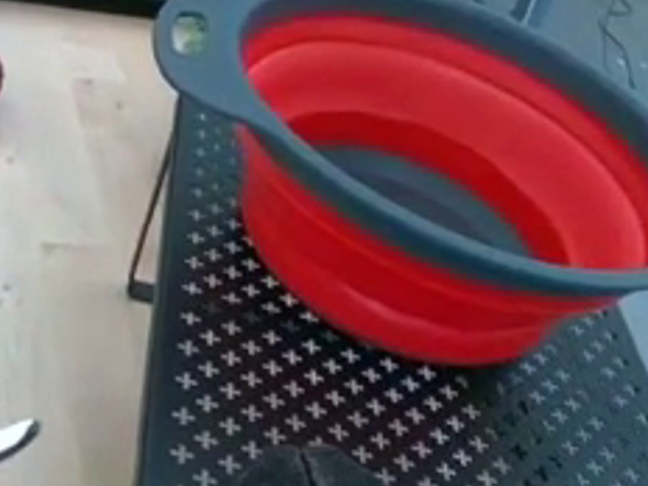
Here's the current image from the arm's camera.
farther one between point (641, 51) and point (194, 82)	Point (641, 51)
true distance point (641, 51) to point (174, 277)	3896 millimetres
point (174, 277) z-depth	352 millimetres
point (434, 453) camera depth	329 millimetres
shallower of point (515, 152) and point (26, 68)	Point (515, 152)
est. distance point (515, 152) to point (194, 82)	188 millimetres
